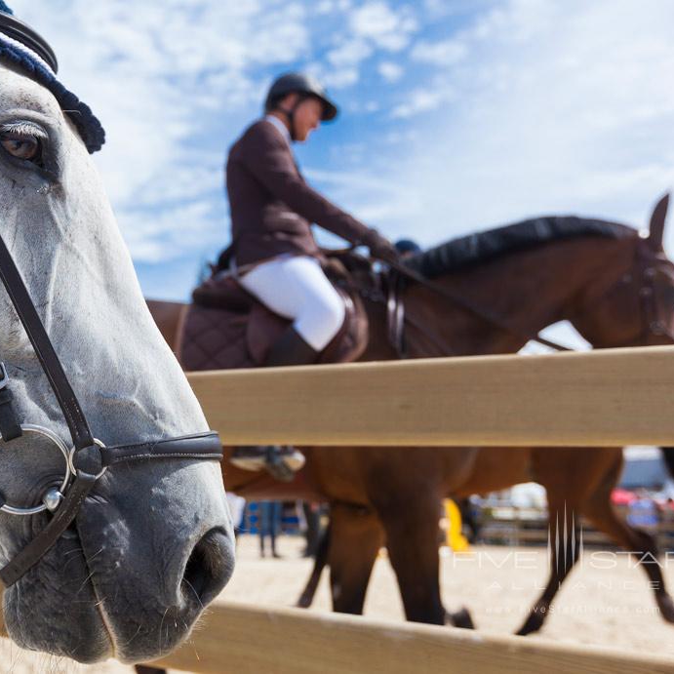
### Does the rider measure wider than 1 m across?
No.

